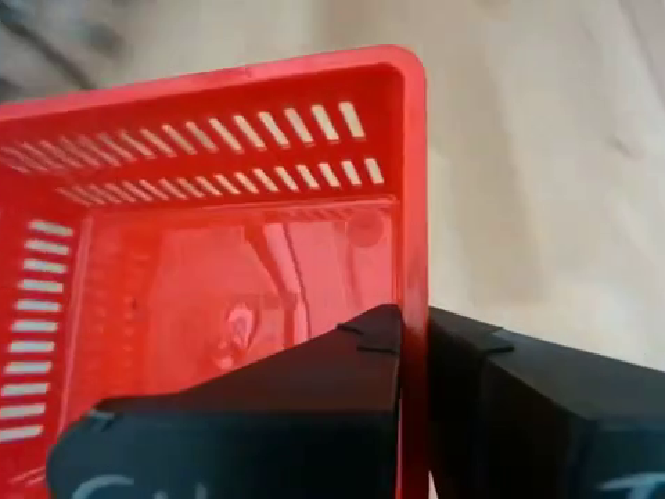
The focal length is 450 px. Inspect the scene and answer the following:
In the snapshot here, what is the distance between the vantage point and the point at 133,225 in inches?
8.67

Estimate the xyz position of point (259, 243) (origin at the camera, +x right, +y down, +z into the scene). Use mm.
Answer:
(-31, -3, 198)

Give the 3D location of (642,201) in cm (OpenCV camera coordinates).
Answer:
(16.7, -2.6, 23.1)

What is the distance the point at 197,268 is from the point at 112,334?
0.051m

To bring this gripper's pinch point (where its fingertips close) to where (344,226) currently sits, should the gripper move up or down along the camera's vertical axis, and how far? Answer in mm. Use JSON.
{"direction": "up", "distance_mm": 30}

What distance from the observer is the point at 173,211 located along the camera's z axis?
0.215 metres

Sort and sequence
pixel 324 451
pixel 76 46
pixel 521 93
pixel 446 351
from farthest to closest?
pixel 76 46 → pixel 521 93 → pixel 446 351 → pixel 324 451

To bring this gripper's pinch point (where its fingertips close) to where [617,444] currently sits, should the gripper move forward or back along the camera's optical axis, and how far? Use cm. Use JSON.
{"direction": "back", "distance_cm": 7.3}

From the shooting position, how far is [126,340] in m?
0.208

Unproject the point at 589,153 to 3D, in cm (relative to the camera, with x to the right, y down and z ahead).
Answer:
(14.9, -5.6, 25.1)

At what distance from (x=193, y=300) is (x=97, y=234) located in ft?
0.210

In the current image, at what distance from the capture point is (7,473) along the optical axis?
19.6cm

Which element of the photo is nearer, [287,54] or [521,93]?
[521,93]

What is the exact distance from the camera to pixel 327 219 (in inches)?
7.51

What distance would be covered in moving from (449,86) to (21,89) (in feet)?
1.378

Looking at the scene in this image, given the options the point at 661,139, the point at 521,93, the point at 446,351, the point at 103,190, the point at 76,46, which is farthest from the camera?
the point at 76,46

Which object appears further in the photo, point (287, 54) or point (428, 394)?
point (287, 54)

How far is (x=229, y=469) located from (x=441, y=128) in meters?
0.286

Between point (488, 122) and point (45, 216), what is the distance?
0.250 m

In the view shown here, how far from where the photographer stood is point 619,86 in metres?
0.260

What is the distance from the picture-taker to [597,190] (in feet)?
0.791

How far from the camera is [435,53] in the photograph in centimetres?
31.7

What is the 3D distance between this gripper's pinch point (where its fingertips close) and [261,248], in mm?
103

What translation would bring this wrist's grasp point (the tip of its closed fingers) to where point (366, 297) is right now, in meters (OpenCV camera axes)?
(-0.003, -0.001, 0.069)

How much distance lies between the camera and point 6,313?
20.0 centimetres

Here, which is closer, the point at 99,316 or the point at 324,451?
the point at 324,451

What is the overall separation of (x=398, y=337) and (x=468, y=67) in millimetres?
282
